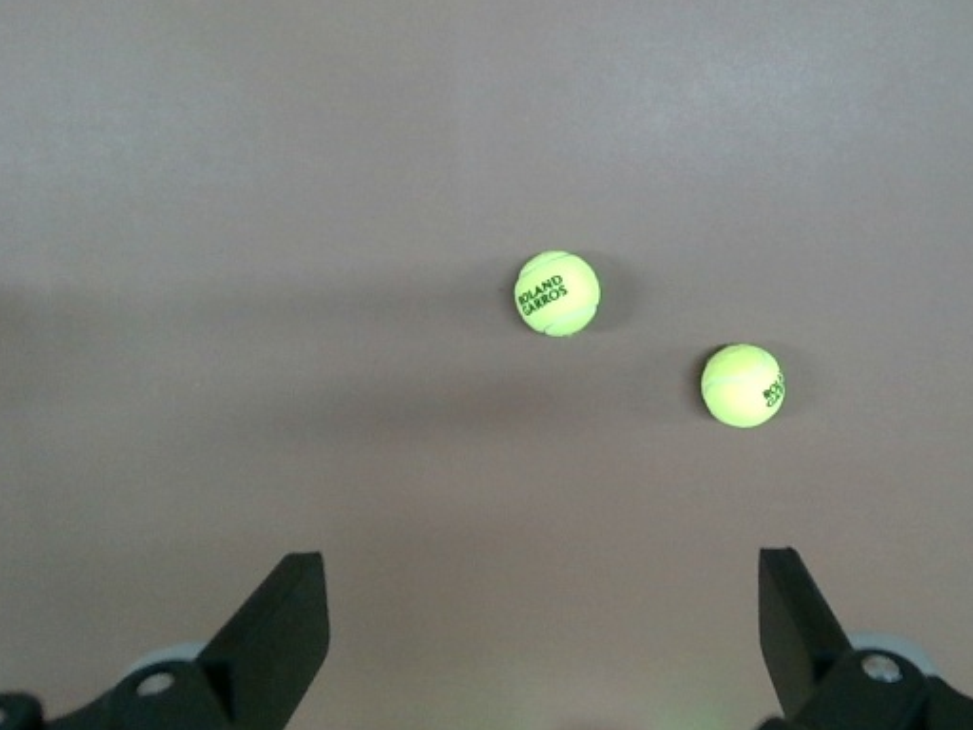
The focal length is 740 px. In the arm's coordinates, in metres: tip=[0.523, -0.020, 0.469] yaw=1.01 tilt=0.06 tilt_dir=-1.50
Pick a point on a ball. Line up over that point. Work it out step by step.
Ball: pixel (555, 288)
Going straight down, the gripper lands at: (602, 280)
Gap right in the image: about -0.036 m
Gap up in the image: about 0.001 m
Image right, in the arm's axes = (cos(yaw), sin(yaw)) = (cos(1.01), sin(1.01)) = (0.532, 0.847)
Image up, in the arm's axes = (-sin(yaw), cos(yaw)) = (-0.847, 0.532)
Move = gap right * image right + gap up * image up = -0.036 * (0.532, 0.847) + 0.001 * (-0.847, 0.532) = (-0.020, -0.030) m
Target = tip + move = (0.523, -0.020) + (-0.020, -0.030) = (0.503, -0.050) m
Length of the move = sqrt((-0.020)^2 + (-0.030)^2) = 0.036 m
Already lined up (within 0.02 m)? 0.036 >= 0.02, so no
